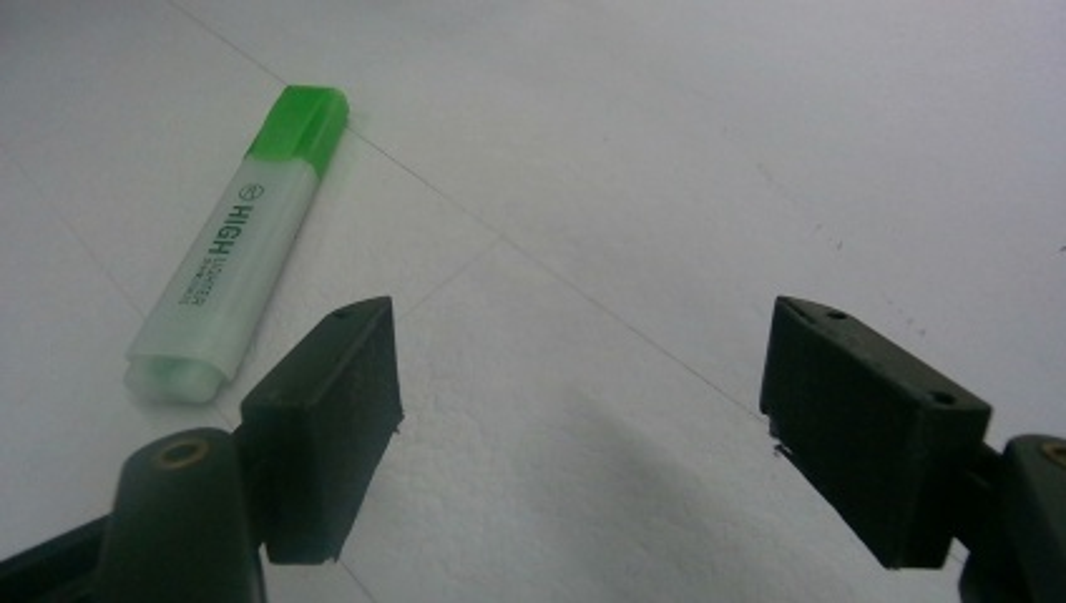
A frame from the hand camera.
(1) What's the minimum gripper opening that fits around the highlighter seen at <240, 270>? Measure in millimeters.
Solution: about 24 mm
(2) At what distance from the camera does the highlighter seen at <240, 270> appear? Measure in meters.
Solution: about 0.15 m
